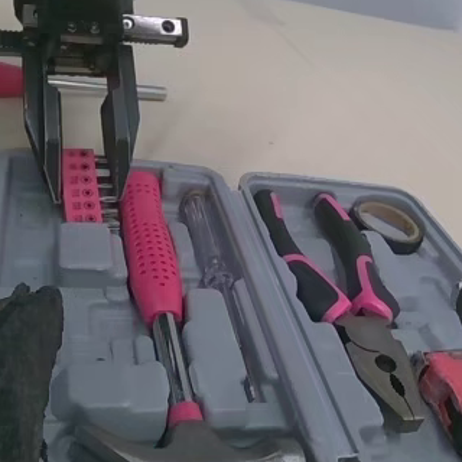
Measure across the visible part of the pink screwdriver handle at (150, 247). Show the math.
Actual size ~ 2.1 cm
Edges: (126, 251), (173, 244)
Size in the image = sqrt((173 - 126)**2 + (251 - 244)**2) = 48 px
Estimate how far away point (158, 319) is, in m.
0.220
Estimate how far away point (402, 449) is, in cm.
21.2
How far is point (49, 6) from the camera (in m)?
0.242
